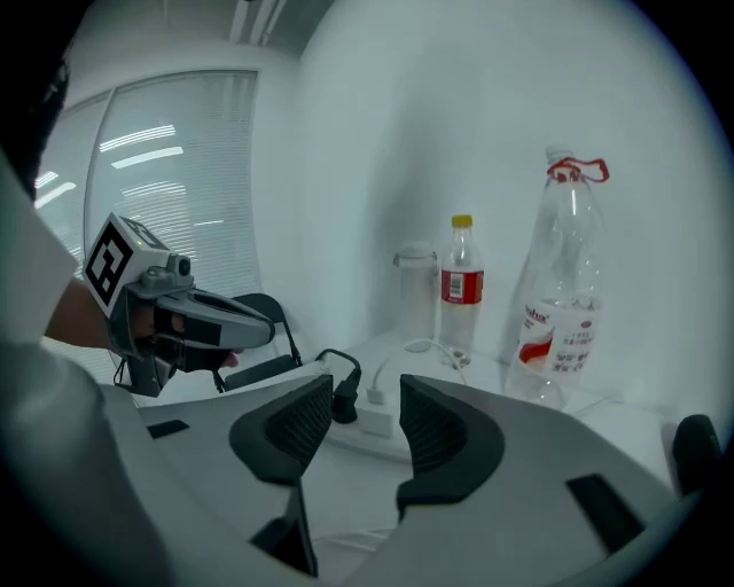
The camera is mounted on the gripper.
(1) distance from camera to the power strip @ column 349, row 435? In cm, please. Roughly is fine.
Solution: Approx. 17 centimeters.
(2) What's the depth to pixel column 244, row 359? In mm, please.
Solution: Approx. 915 millimeters.
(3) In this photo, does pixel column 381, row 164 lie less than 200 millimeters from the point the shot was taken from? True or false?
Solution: False.
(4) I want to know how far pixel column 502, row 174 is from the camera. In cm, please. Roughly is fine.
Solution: Approx. 19 centimeters.
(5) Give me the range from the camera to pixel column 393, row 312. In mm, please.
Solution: Approx. 417 millimeters.
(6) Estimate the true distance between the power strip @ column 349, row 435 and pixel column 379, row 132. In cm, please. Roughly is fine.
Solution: Approx. 55 centimeters.
